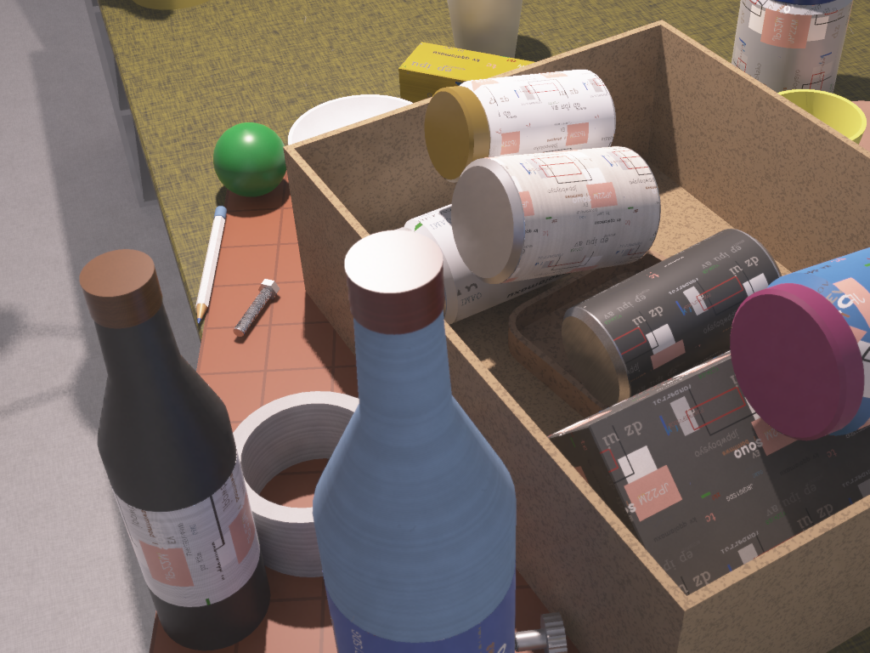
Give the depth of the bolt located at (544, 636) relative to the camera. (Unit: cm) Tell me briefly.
Around 57.4 centimeters.
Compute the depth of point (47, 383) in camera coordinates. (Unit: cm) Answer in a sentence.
I'd estimate 193.7 centimeters.
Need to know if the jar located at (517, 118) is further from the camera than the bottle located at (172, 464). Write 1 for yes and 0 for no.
1
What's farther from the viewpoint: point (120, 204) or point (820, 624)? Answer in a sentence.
Point (120, 204) is deeper.
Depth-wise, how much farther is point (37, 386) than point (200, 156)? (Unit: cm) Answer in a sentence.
The gap is 99.5 centimeters.
